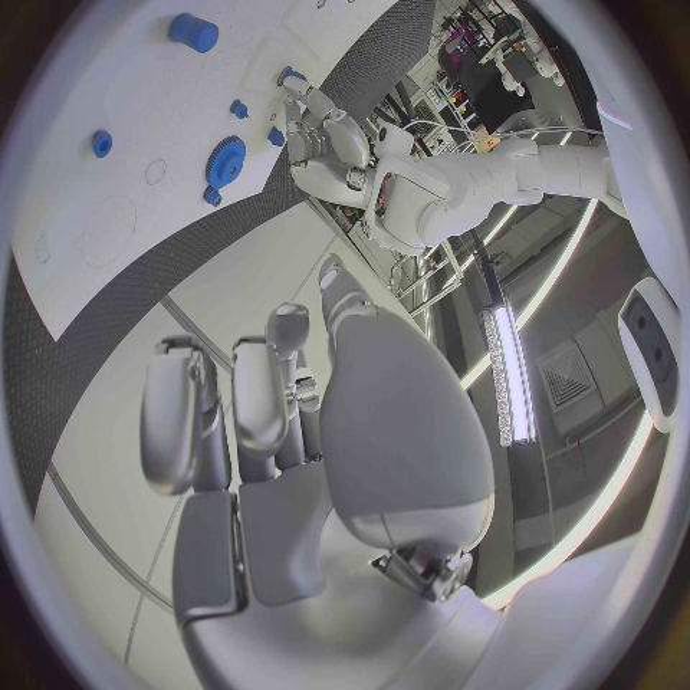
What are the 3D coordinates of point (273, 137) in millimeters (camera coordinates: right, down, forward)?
(-100, -260, 230)

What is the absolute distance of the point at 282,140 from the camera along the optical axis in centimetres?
23.5

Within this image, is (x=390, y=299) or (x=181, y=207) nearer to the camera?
(x=181, y=207)

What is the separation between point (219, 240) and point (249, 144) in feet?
0.691

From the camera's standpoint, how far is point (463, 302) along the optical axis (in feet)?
9.002

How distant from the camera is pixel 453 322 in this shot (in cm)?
279.8

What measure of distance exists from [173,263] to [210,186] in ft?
0.452

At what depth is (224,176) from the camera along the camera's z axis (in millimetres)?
194

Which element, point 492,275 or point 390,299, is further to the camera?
point 390,299

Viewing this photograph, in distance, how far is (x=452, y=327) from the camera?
280.1cm

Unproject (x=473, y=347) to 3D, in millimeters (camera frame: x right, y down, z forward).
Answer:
(1945, 29, 2406)

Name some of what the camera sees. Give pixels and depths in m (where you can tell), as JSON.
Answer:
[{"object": "board", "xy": [86, 232]}, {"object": "gear", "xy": [222, 160], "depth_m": 0.177}]

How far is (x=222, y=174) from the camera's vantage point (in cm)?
18.9

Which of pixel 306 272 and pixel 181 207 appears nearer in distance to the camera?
pixel 181 207

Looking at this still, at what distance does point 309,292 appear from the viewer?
53.74 inches

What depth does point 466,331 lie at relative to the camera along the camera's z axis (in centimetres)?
257.1

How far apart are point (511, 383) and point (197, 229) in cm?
85.1

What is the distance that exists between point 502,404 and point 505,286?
325.7 centimetres
